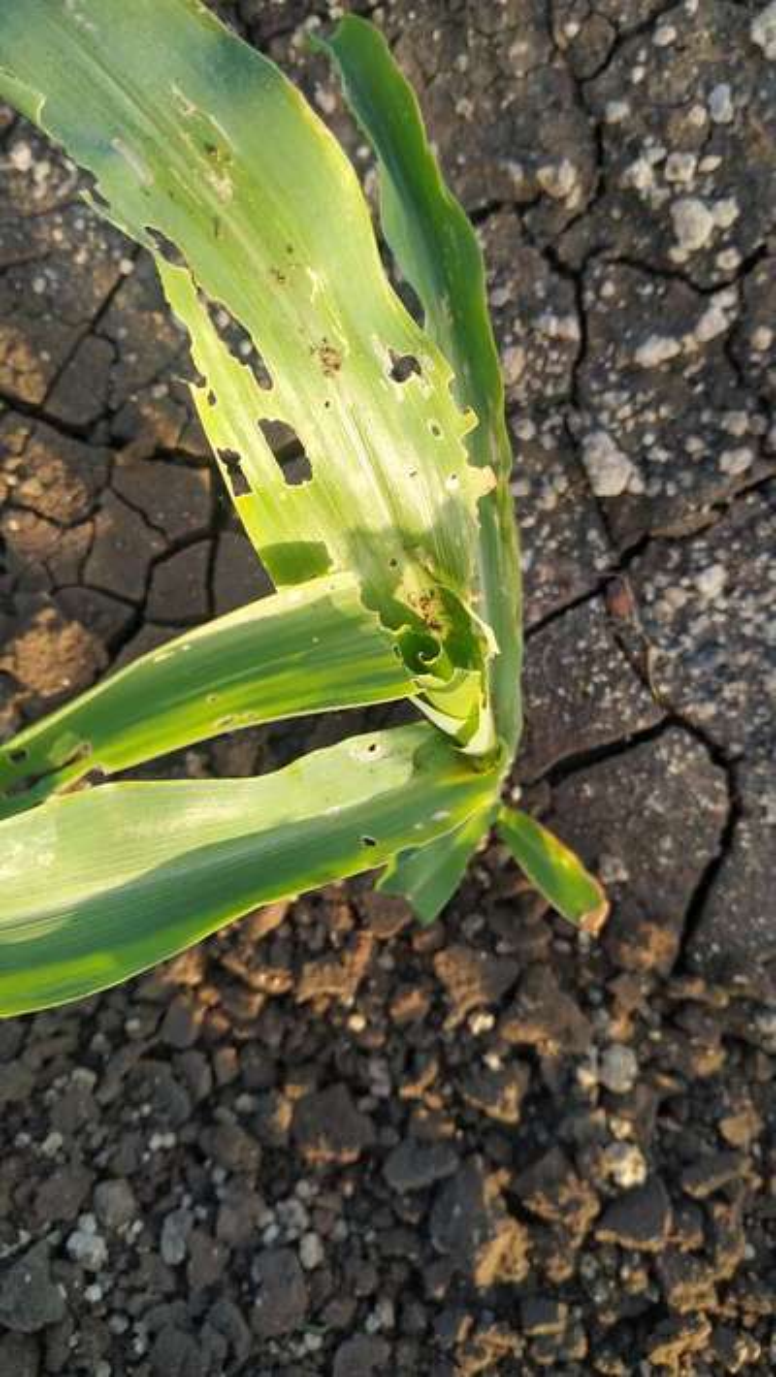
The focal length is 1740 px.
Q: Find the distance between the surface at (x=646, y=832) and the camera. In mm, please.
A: 530
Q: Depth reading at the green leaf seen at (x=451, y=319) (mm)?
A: 461
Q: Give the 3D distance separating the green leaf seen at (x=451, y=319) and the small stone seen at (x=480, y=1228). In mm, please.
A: 253
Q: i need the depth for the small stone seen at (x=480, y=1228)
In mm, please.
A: 491
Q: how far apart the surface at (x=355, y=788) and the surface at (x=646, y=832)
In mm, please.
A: 121
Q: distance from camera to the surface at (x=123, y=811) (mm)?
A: 416
